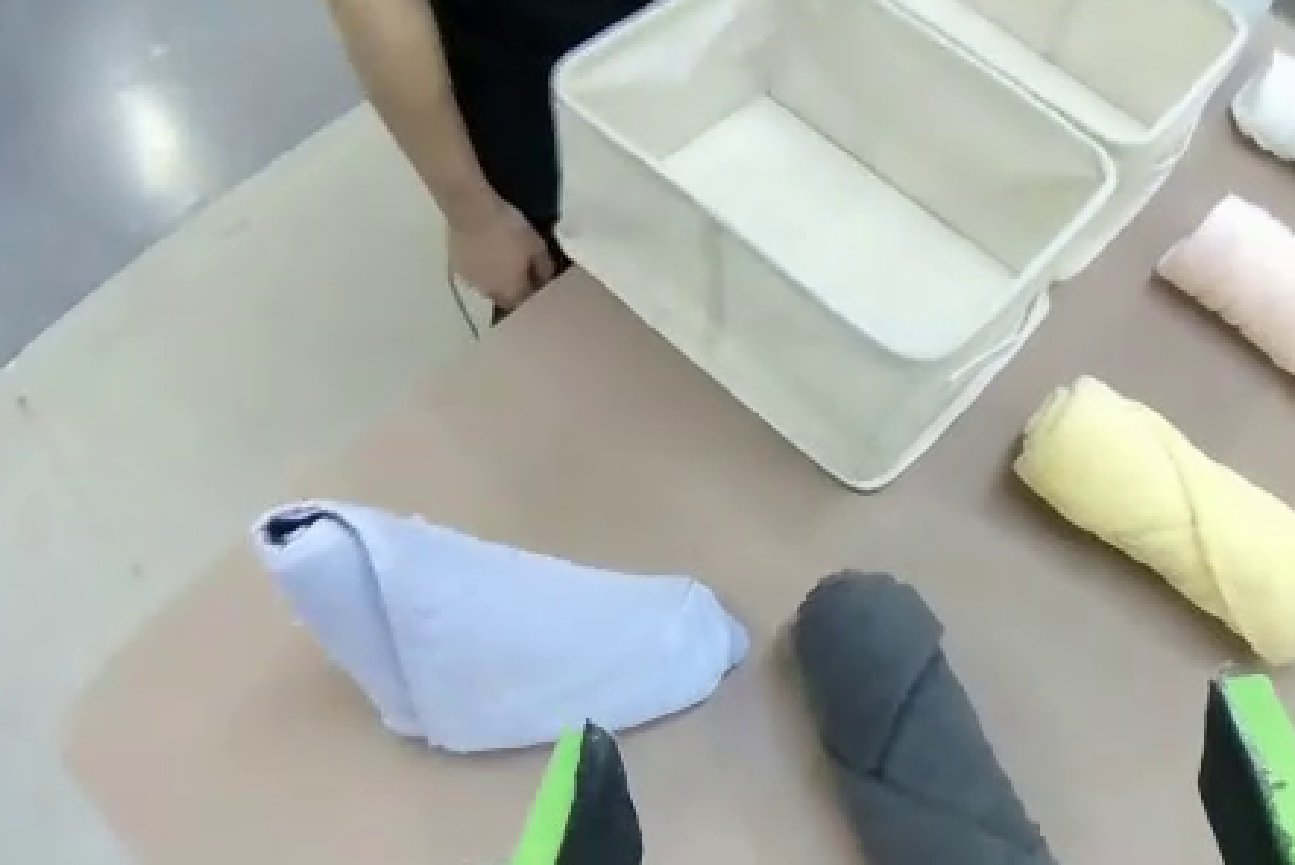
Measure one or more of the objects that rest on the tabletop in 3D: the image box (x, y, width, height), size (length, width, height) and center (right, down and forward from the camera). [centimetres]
1. light blue folded towel: [255, 501, 492, 250]; [20.6, 7.4, 19.0]; [-5.1, 9.4, 48.0] cm

